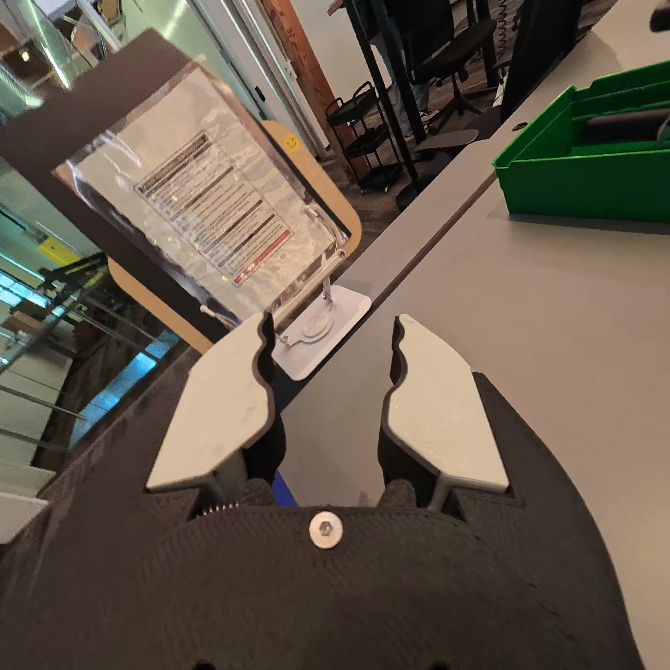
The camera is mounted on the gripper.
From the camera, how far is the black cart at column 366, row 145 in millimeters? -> 2263 millimeters
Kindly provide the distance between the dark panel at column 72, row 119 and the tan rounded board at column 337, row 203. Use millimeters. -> 356 millimeters
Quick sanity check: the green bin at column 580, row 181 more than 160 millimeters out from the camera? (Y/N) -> Y
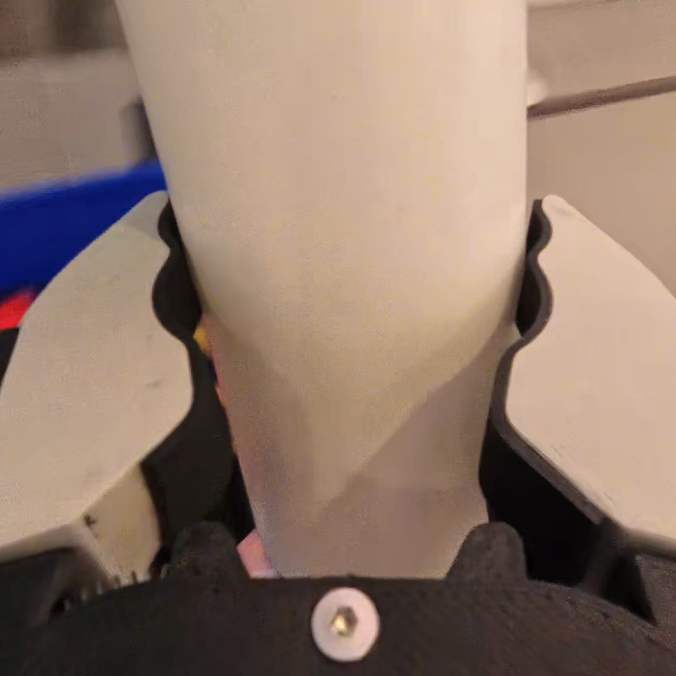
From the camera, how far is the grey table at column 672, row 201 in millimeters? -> 497 millimeters
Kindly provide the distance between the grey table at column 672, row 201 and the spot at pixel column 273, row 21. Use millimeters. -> 543 millimeters
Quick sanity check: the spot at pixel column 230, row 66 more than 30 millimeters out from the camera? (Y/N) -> Y
